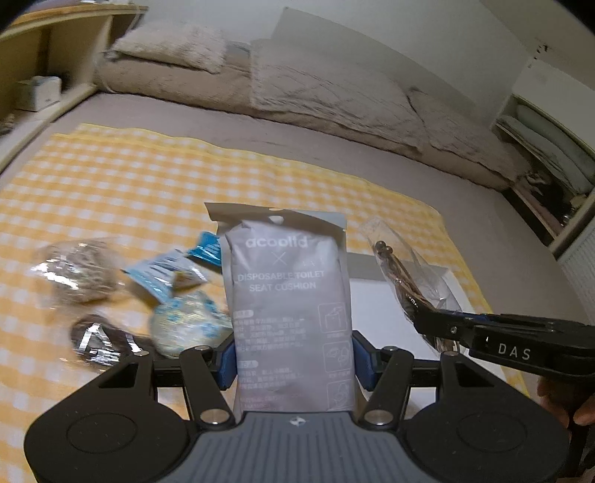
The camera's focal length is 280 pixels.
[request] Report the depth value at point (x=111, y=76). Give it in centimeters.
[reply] ~54.2 cm
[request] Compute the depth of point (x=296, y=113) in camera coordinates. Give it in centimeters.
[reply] ~78.6 cm
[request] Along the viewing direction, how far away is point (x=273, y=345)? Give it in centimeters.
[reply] ~11.4 cm
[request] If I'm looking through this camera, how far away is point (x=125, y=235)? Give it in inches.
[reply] ~12.9 in
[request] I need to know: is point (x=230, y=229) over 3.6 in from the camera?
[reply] Yes
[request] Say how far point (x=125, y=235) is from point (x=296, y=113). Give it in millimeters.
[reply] ~687 mm
